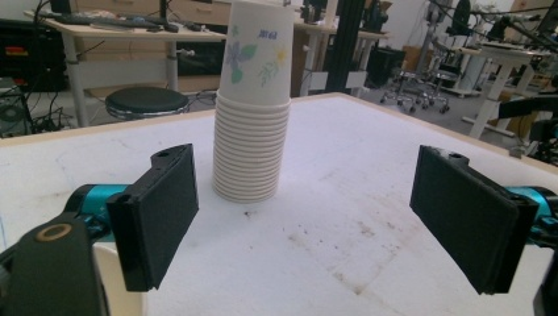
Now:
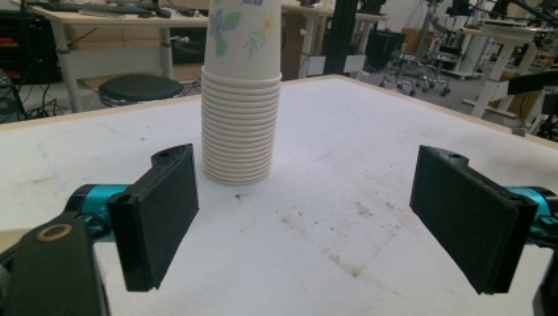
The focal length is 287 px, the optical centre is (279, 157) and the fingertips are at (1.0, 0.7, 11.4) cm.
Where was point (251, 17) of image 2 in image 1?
[265, 50]
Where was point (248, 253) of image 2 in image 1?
[257, 269]
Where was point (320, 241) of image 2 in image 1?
[325, 259]
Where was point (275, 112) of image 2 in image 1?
[284, 135]
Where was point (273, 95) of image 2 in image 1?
[282, 119]
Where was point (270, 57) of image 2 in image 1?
[281, 84]
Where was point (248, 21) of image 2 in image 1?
[263, 53]
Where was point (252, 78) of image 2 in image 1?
[264, 104]
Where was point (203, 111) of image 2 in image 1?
[216, 132]
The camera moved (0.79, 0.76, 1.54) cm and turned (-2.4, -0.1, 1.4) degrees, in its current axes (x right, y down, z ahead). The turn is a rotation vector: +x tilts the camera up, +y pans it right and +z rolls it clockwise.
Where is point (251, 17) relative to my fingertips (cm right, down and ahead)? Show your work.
Same point in image 1: (265, 50)
Lens distortion: small
With the camera's turn undone = (265, 50) rotated by (2.4, 0.1, -1.4) degrees = (262, 36)
Shift in y = 36 - 17 = 19 px
Pixels from centre = 36 - 157 = -121 px
Depth = (focal length * move down - pixels from centre * move ahead) / shift = (287 * 0.76 - (-121) * 1.54) / 19 = (218.12 - (-186.34)) / 19 = 404.46 / 19 = 21.3 cm
Right of the camera = (x - centre x) * depth / focal length = (251 - 279) * 21.3 / 287 = -2.1 cm
Down from the camera = (y - centre y) * depth / focal length = (17 - 157) * 21.3 / 287 = -10.4 cm
Offset = (right, down, depth) - fingertips = (-2.1, -10.4, 21.3) - (1.0, 0.7, 11.4) = (-3.1, -11.1, 9.9) cm
Between the fingers? no
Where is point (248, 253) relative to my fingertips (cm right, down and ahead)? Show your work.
Same point in image 1: (257, 269)
Lens distortion: small
With the camera's turn undone = (257, 269) rotated by (2.4, 0.1, -1.4) degrees = (260, 256)
Shift in x = 260 - 248 = 12 px
Pixels from centre = 260 - 279 = -19 px
Depth = (focal length * move right - pixels from centre * move ahead) / shift = (287 * 0.79 - (-19) * 1.54) / 12 = (226.73 - (-29.26)) / 12 = 255.99 / 12 = 21.3 cm
Right of the camera = (x - centre x) * depth / focal length = (248 - 279) * 21.3 / 287 = -2.3 cm
Down from the camera = (y - centre y) * depth / focal length = (253 - 157) * 21.3 / 287 = 7.1 cm
Offset = (right, down, depth) - fingertips = (-2.3, 7.1, 21.3) - (1.0, 0.7, 11.4) = (-3.3, 6.4, 9.9) cm
Between the fingers? no
